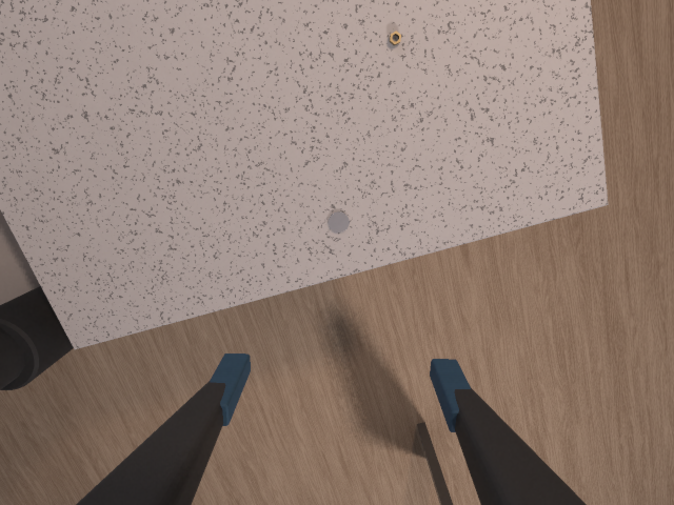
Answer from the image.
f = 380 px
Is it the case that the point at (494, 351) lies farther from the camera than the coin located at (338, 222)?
Yes
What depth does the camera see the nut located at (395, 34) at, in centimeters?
The nut located at (395, 34) sits about 34.2 cm away.
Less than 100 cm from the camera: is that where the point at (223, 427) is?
No
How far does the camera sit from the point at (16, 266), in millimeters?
Looks like 483 mm.
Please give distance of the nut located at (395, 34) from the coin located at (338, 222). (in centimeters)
My estimate is 18.1 cm.
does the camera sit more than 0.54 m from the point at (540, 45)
No
